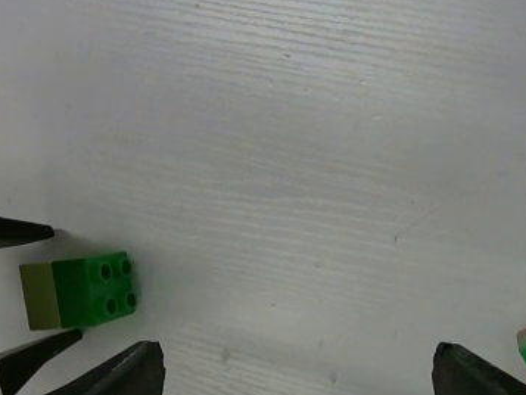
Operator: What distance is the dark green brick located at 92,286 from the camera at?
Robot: It's roughly 25.9 cm from the lens.
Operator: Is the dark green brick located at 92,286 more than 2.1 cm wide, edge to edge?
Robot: Yes
